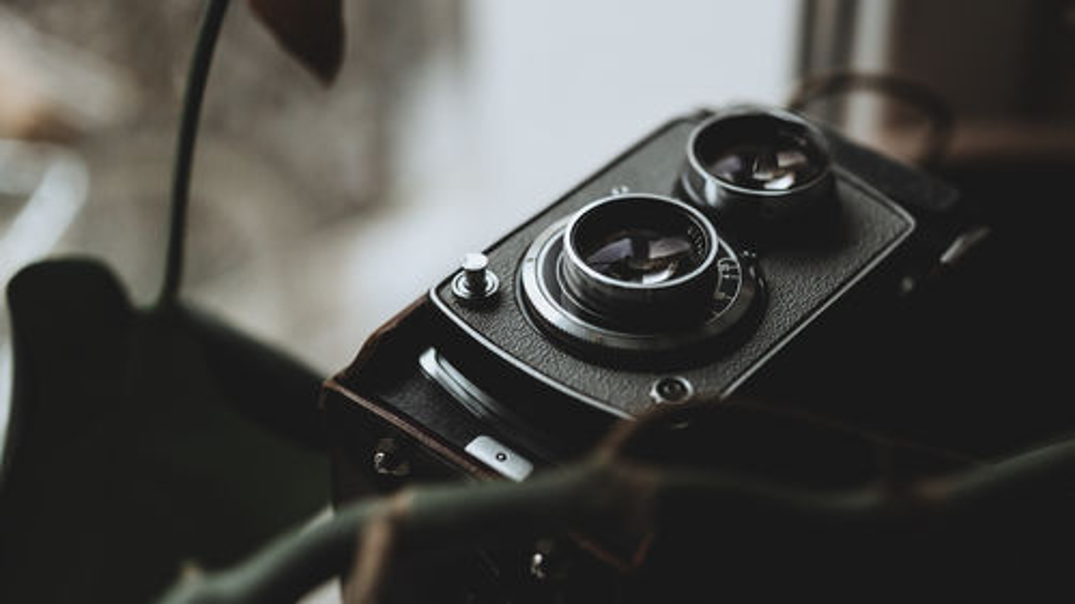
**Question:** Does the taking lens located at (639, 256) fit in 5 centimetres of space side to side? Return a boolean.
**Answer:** true

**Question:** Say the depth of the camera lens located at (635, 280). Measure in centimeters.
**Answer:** The camera lens located at (635, 280) sits about 39.5 centimetres away.

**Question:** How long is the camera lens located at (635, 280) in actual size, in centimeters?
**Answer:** I'd put the camera lens located at (635, 280) at 5.0 centimetres.

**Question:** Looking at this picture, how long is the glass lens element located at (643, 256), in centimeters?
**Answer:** 2.4 centimetres or so.

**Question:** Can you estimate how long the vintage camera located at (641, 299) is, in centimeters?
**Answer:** close to 13.6 centimetres

